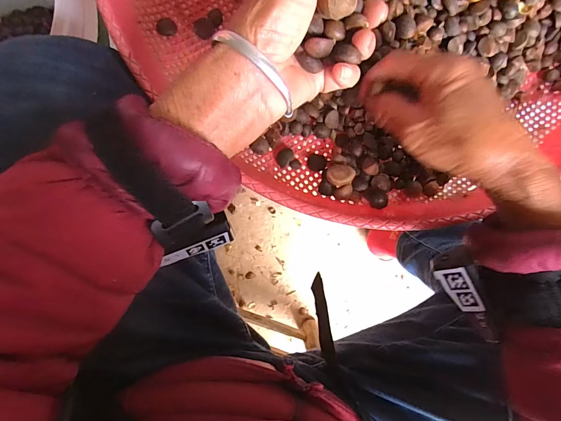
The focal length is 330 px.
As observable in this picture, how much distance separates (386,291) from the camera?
0.696 meters

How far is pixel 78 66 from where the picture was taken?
204 millimetres

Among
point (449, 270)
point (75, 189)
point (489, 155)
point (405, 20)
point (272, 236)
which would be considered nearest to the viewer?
point (75, 189)

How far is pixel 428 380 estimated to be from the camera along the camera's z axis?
12.71 inches

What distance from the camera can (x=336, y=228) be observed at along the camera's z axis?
695 millimetres

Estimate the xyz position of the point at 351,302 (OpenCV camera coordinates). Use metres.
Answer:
(0.152, 0.198, 0.716)

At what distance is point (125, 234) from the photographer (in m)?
0.179

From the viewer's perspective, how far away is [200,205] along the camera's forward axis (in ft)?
0.650

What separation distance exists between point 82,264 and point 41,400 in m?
0.079

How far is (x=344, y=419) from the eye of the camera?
0.293 metres

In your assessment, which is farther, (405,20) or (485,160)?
(405,20)

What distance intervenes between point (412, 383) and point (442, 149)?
0.796 feet

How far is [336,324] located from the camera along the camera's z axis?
2.320ft

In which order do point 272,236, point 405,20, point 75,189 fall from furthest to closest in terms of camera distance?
point 272,236, point 405,20, point 75,189

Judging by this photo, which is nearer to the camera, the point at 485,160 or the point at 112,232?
the point at 112,232

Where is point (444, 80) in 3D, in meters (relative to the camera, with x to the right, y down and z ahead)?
(0.104, -0.083, 0.207)

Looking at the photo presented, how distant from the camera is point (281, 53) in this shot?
0.630 ft

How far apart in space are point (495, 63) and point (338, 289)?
20.27 inches

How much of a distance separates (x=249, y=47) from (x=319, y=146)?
5.97 inches

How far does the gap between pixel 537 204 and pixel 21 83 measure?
12.32 inches

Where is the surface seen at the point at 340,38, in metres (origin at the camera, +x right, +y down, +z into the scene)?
(0.040, -0.116, 0.218)

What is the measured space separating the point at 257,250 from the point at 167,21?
47.1 centimetres
